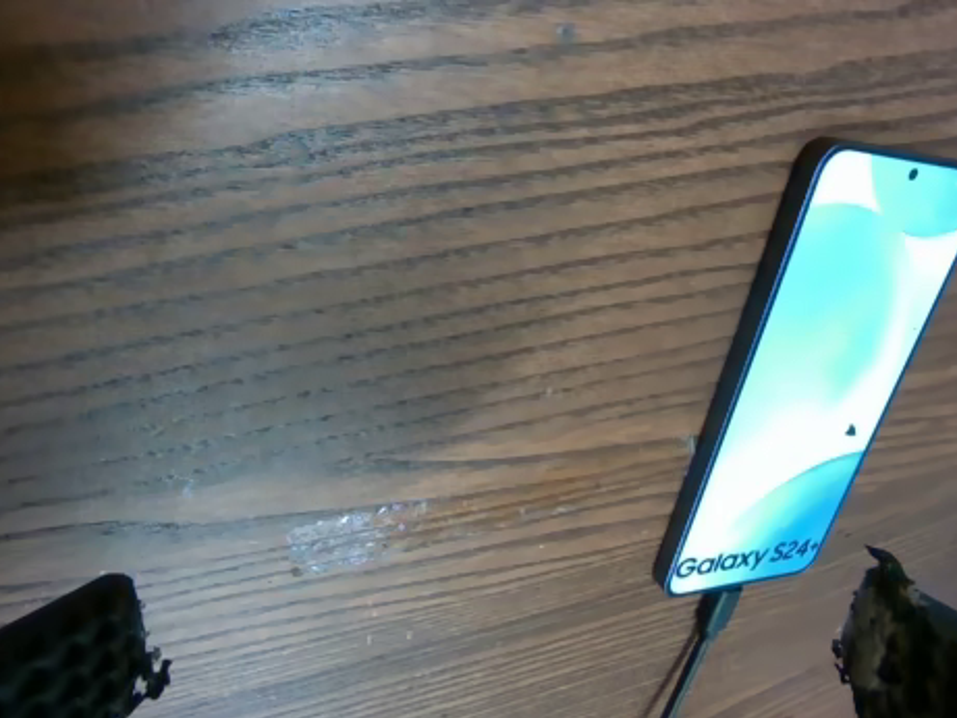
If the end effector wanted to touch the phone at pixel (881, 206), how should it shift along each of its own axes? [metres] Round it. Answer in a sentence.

It's 0.12 meters to the right, 0.03 meters up and 0.12 meters forward.

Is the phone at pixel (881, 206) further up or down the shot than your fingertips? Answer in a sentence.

The phone at pixel (881, 206) is further up in the shot.

